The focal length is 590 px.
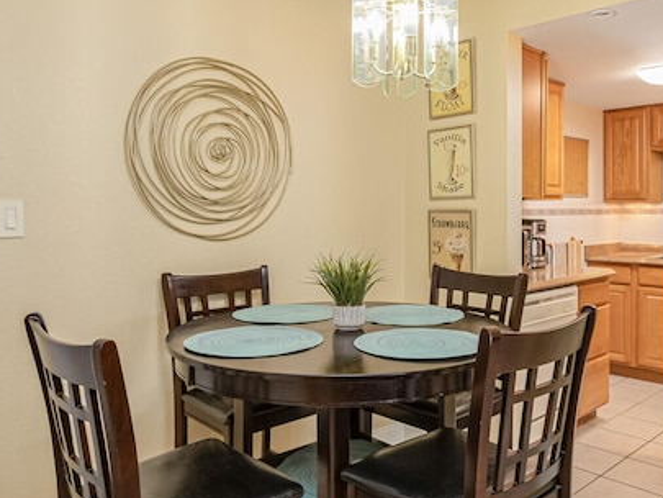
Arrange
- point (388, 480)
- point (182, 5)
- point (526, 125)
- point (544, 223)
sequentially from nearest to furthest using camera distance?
point (388, 480)
point (182, 5)
point (526, 125)
point (544, 223)

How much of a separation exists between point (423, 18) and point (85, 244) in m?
1.41

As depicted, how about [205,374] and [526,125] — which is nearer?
[205,374]

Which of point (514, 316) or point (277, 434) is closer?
point (514, 316)

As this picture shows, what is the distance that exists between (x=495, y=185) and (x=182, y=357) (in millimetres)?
1789

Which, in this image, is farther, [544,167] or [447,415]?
[544,167]

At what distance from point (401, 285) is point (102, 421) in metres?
2.22

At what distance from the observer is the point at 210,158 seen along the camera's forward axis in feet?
8.19

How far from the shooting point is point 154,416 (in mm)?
2407

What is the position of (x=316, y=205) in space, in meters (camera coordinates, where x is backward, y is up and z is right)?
(-2.90, 0.22, -0.07)

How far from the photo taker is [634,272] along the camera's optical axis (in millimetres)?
4161

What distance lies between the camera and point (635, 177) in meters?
4.66

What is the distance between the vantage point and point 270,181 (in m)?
2.70

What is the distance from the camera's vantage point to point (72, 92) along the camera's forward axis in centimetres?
215

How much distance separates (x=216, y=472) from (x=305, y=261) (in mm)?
1386

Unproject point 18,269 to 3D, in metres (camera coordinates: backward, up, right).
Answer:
(-2.06, -0.06, -1.02)

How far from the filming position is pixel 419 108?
3.18 meters

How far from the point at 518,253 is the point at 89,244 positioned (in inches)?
74.8

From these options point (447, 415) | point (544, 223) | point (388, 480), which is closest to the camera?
point (388, 480)

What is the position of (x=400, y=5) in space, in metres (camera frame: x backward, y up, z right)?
(-1.84, 0.78, 0.22)

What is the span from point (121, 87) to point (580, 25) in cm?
206

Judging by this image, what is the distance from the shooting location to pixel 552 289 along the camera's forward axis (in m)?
3.03

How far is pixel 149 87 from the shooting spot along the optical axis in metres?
2.33
